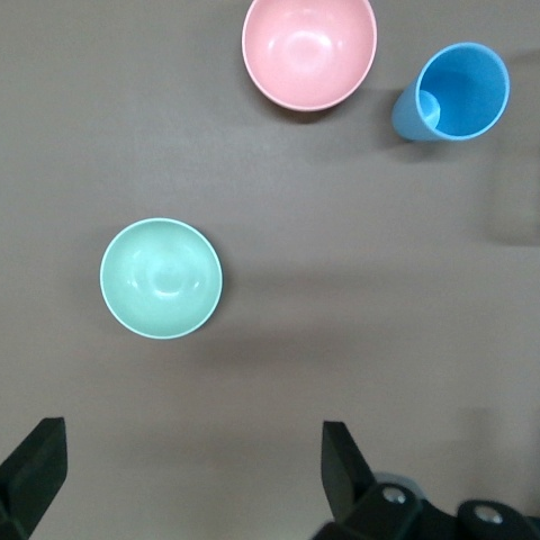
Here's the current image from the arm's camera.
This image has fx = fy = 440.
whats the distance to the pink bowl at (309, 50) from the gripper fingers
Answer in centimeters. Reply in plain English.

The gap is 44.5 cm.

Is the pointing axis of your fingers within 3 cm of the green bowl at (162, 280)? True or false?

false

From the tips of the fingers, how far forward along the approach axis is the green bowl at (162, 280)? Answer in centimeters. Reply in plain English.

About 36.3 cm.

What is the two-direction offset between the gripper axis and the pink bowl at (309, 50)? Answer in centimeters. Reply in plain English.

Go 10.5 cm to the right and 26.5 cm up.

